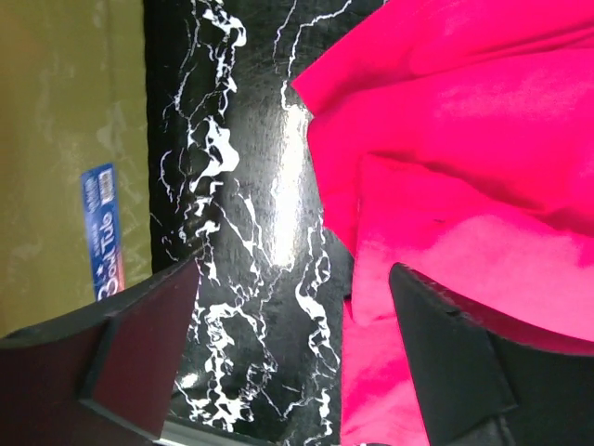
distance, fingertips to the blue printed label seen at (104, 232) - 12.6 cm.
